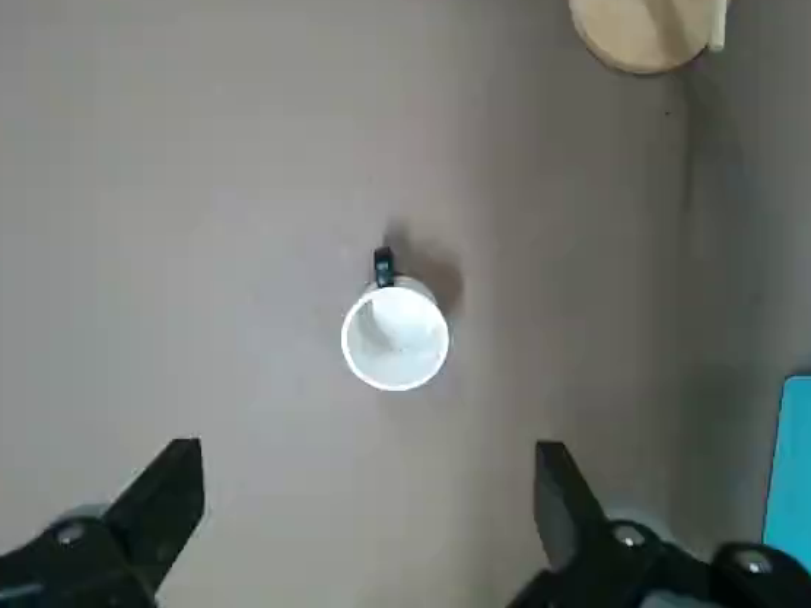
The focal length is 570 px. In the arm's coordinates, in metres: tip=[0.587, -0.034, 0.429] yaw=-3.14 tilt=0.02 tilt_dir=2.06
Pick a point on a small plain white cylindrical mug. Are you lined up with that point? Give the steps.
Small plain white cylindrical mug: pixel (394, 330)
Spot straight below the gripper: (398, 257)
Offset right in the image ≈ -0.004 m
Offset up in the image ≈ -0.077 m
Image right, in the arm's axes = (cos(yaw), sin(yaw)) = (cos(-3.14), sin(-3.14)) = (-1.000, -0.002)
Image up, in the arm's axes = (-sin(yaw), cos(yaw)) = (0.002, -1.000)
Move = offset right × image right + offset up × image up = -0.004 × (-1.000, -0.002) + (-0.077) × (0.002, -1.000) = (0.004, 0.077) m
Goal = tip + move = (0.587, -0.034) + (0.004, 0.077) = (0.591, 0.043) m
Length of the move = √(0.004² + 0.077²) = 0.077 m
Lined up (within 0.02 m)? 0.077 ≥ 0.02, so no
